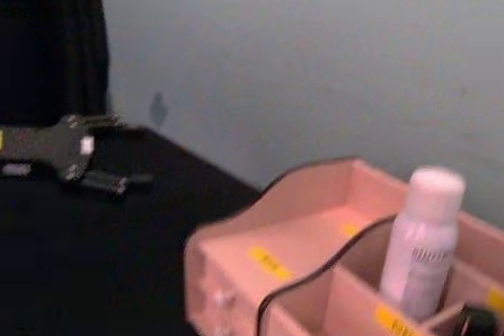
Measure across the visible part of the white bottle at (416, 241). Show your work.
True span ≈ 4.2 cm
Edges: (390, 235), (454, 250)
Span in the image = √((454 − 390)² + (250 − 235)²) = 66 px
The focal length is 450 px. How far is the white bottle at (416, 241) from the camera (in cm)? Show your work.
Depth = focal length × true span ÷ span in the image = 450 × 4.2 ÷ 66 = 28.6 cm
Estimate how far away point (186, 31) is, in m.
0.735
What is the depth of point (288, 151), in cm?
63.9
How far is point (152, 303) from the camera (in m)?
0.431
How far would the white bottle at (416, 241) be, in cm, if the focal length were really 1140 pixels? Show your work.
Depth = focal length × true span ÷ span in the image = 1140 × 4.2 ÷ 66 = 72.5 cm
